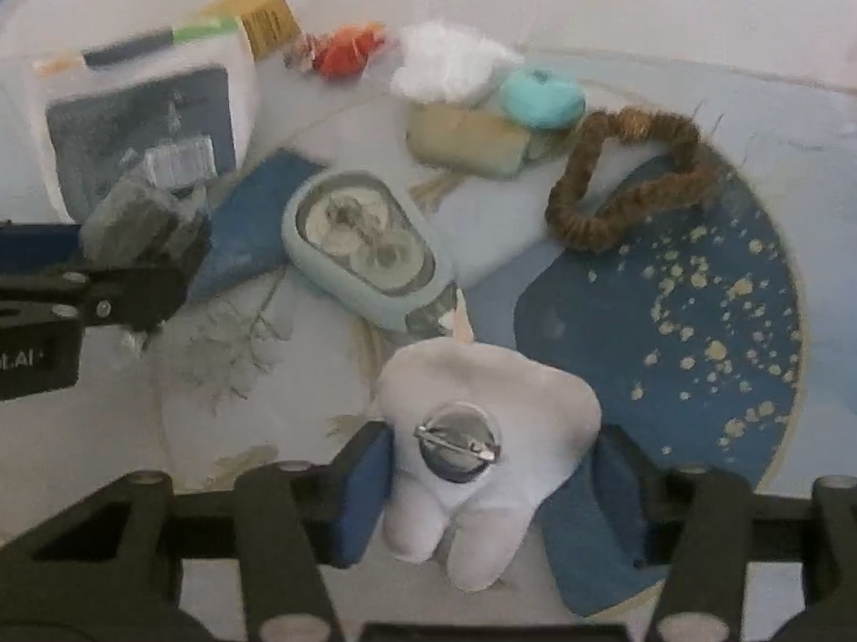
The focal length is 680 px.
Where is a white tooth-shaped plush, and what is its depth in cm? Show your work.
Location: (544, 413)
Edge pixels: (383, 415), (546, 496)
Apparent size = sqrt((546 - 383)^2 + (496 - 415)^2) = 182 px
Physical size ≈ 3.6 cm
Distance = focal length * physical size / apparent size = 680 * 3.6 / 182 = 13.5 cm
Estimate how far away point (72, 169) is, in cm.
24.7
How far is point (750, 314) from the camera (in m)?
0.22
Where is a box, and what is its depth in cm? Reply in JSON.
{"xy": [256, 4], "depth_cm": 30.9}
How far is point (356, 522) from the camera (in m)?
0.10
